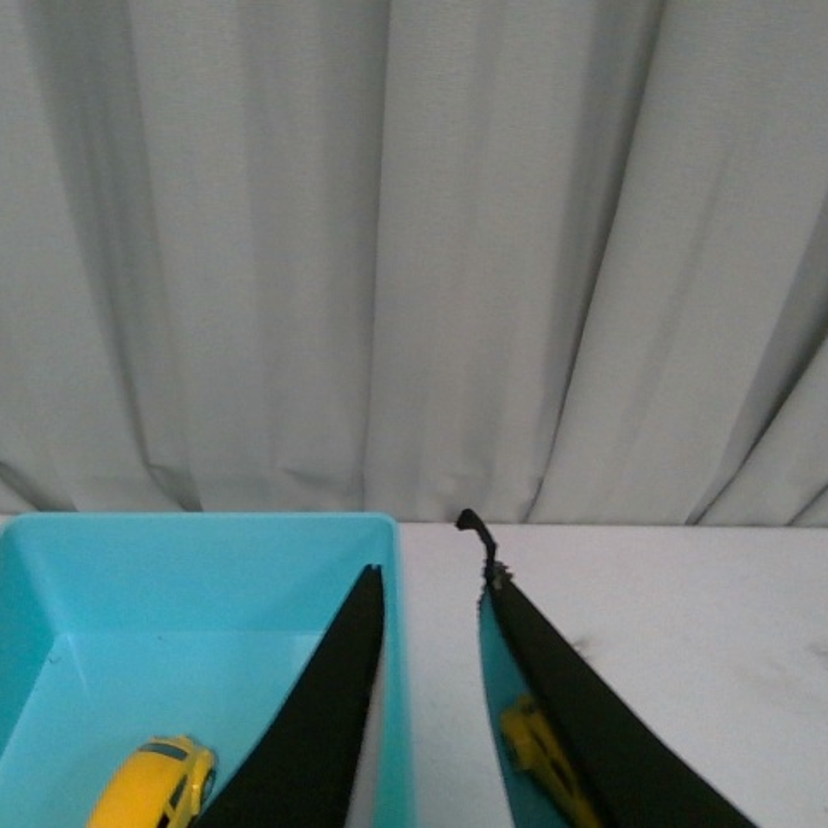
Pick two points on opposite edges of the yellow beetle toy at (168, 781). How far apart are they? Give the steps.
True size ≈ 5.5 cm
Edges: (109, 781), (213, 781)
Size in the image = 213 − 109 = 104 px
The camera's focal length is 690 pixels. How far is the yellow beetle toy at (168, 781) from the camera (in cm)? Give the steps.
Distance from the camera = focal length × true size / size in the image = 690 × 5.5 / 104 = 36.5 cm
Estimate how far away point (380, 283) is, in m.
0.42
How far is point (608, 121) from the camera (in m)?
0.38
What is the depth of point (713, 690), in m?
0.44
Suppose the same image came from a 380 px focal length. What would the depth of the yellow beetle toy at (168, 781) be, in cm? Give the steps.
Distance from the camera = focal length × true size / size in the image = 380 × 5.5 / 104 = 20.1 cm
